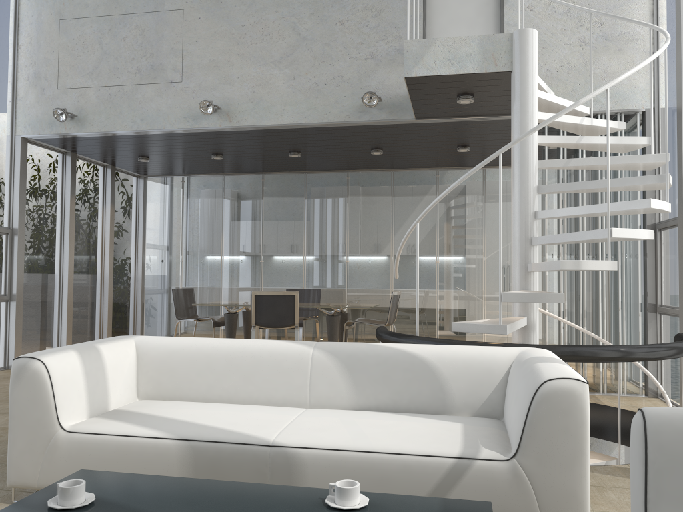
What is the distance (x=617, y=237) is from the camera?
3.61 meters

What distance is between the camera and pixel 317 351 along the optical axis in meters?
3.27

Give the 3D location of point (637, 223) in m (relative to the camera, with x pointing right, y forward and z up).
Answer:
(2.80, 5.59, 0.31)

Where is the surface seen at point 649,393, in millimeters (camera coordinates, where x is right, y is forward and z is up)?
(2849, 5462, -1266)

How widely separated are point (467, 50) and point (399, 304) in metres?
4.67

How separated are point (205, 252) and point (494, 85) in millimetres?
5721

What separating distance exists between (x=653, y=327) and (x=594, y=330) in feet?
1.68

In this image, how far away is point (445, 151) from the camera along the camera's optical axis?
750cm

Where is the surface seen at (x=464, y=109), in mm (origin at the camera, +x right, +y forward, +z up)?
(1173, 5639, 1396)

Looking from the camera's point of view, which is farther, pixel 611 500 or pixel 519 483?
pixel 611 500

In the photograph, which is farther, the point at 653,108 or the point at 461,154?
the point at 461,154

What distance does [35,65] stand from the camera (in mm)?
6856

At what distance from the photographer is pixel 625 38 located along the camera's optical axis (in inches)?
221

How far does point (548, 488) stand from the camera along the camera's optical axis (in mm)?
2299

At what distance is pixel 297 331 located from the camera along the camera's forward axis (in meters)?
6.84

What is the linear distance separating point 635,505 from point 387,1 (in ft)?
18.1

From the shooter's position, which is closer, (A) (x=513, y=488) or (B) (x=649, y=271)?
(A) (x=513, y=488)

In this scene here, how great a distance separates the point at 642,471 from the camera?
1.68m

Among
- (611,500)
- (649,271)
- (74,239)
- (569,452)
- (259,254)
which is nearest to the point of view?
(569,452)

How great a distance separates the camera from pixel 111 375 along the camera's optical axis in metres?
3.19

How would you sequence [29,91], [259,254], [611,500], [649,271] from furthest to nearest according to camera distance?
[259,254]
[29,91]
[649,271]
[611,500]

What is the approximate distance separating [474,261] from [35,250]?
5810mm

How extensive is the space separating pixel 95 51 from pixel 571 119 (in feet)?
17.0
